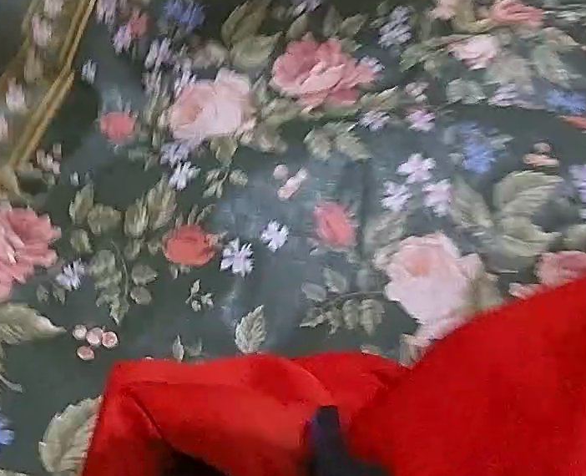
[request] Estimate the distance from the camera to the spot at pixel (32, 302).
[reply] About 19.1 centimeters
[request] in the picture how much farther away the spot at pixel (265, 87) is than the spot at pixel (213, 348)
[reply] About 10.1 centimeters
[request] How far away does the spot at pixel (123, 153) sit from the point where this was shot?
[reply] About 25.3 centimeters
[request] Say the depth of the spot at pixel (73, 240).
[reply] About 21.6 centimeters
